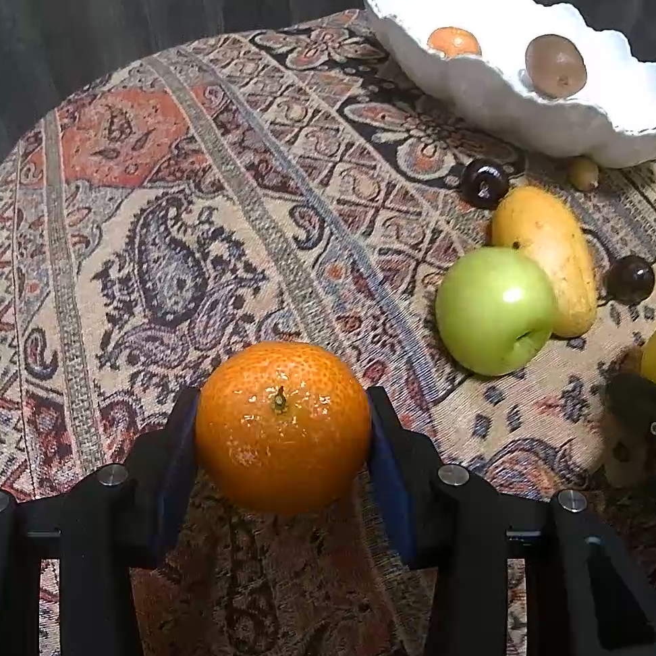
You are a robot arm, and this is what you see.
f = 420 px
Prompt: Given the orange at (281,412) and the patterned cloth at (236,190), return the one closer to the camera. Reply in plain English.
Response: The orange is the nearer one.

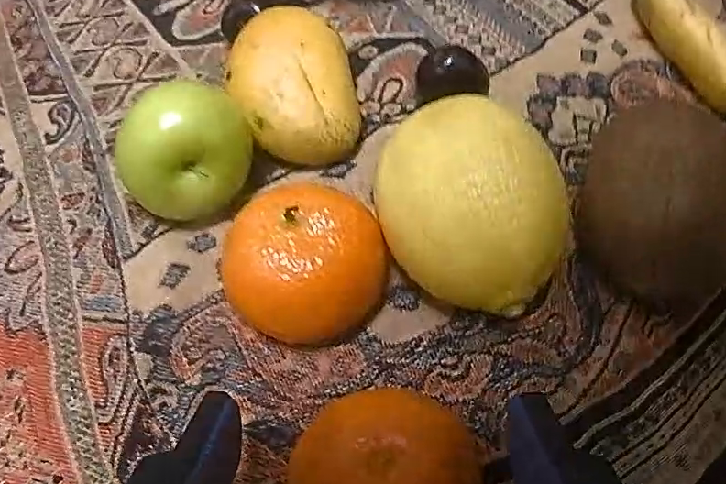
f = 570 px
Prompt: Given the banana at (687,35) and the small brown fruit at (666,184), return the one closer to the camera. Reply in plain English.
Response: The small brown fruit is the nearer one.

